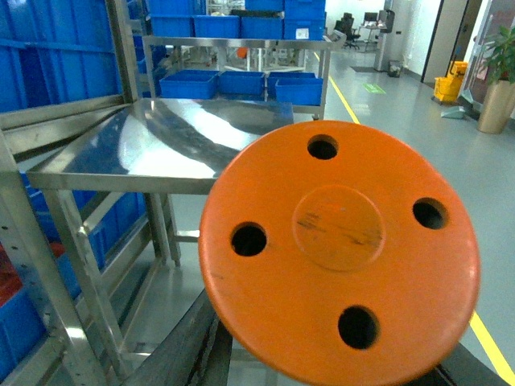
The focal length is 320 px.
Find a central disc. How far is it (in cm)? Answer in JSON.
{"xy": [339, 231], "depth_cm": 7.8}
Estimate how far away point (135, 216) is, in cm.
141.8
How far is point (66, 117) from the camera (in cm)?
80.0
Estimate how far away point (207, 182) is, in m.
0.63
